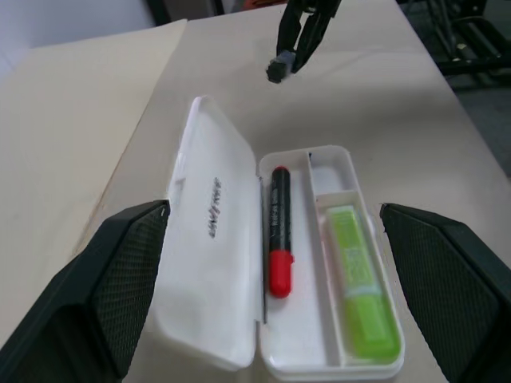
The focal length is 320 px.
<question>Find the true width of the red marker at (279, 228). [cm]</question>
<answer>1.6 centimetres.</answer>
